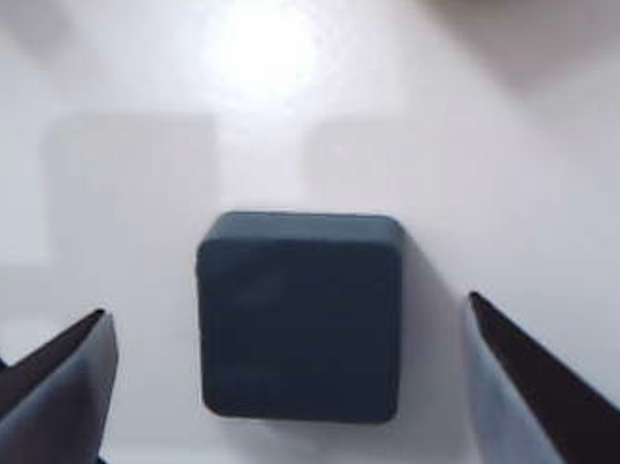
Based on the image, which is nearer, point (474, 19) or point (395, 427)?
point (474, 19)

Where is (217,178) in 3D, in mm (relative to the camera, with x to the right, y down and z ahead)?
(-16, -9, 145)

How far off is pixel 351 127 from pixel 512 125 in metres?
0.026

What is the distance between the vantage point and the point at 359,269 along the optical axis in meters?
0.133

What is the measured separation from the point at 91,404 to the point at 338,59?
6.4 centimetres

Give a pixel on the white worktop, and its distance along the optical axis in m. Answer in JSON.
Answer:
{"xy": [264, 38], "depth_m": 0.135}

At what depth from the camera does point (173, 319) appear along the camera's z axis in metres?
0.156

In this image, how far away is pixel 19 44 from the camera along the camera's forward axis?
0.467 ft

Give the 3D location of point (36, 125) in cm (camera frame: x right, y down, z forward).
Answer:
(-4.6, -1.8, 14.7)

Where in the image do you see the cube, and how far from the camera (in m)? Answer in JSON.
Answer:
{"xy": [298, 311], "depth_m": 0.136}

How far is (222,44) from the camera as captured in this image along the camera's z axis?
0.449 ft

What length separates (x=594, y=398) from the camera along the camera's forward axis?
10.3 centimetres

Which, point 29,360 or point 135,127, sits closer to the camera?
point 29,360

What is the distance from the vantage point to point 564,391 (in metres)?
0.105

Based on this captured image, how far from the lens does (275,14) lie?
0.439ft

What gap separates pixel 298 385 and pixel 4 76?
0.071 meters

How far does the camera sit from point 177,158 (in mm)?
145

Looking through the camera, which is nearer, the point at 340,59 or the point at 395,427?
the point at 340,59
